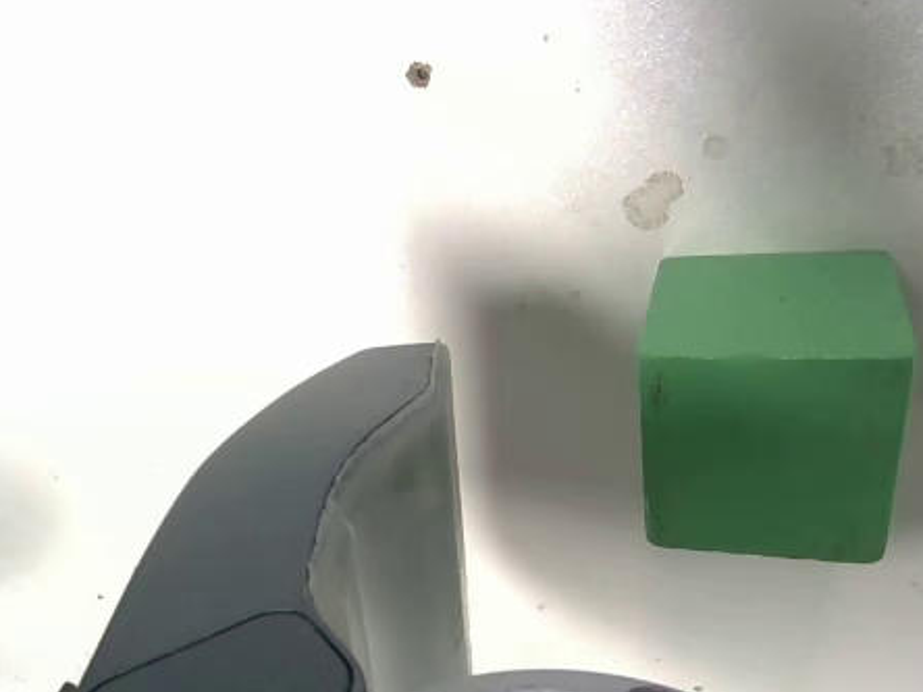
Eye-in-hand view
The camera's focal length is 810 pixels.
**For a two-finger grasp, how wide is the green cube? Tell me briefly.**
Approximately 3.9 cm.

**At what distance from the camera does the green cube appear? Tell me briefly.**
12.5 cm or so.

